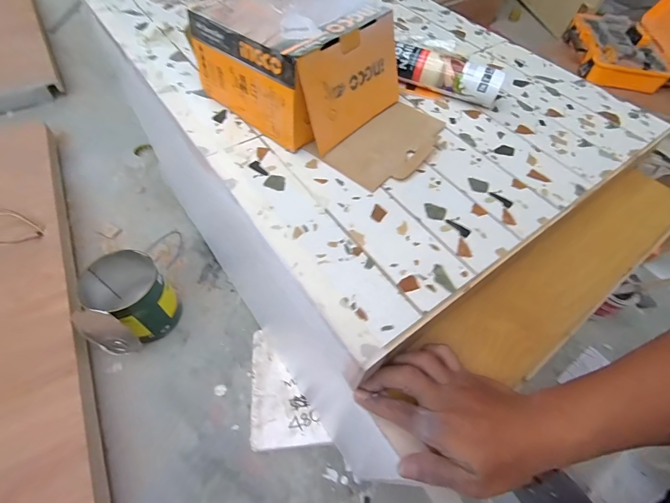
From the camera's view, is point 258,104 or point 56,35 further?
point 56,35

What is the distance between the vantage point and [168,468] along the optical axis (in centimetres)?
75.0

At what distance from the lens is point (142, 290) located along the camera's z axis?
0.923m

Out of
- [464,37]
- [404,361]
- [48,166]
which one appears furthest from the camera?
[48,166]

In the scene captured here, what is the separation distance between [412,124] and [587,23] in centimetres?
199.6

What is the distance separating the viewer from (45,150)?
1.135 m

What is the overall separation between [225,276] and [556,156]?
86.9 centimetres

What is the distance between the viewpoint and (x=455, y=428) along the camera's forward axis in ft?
0.955

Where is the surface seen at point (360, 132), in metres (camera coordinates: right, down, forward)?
(0.033, -0.154, 0.433)

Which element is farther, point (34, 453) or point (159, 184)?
point (159, 184)

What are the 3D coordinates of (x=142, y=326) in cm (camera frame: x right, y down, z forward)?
(-47.0, 18.4, 81.5)

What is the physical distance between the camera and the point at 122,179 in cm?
116.0

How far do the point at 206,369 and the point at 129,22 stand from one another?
2.489ft

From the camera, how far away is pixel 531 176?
0.420m

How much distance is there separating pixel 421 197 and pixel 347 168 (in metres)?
0.095

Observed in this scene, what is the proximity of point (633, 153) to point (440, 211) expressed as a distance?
12.24 inches

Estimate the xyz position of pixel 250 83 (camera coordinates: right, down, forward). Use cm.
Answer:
(-9.9, -19.7, 39.1)

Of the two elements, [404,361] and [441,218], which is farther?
[441,218]

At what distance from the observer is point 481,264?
0.341m

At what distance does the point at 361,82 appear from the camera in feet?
1.355

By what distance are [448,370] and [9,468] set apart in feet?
2.904

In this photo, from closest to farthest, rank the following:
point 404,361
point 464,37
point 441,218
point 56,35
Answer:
1. point 404,361
2. point 441,218
3. point 464,37
4. point 56,35

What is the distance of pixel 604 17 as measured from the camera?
1.700 m
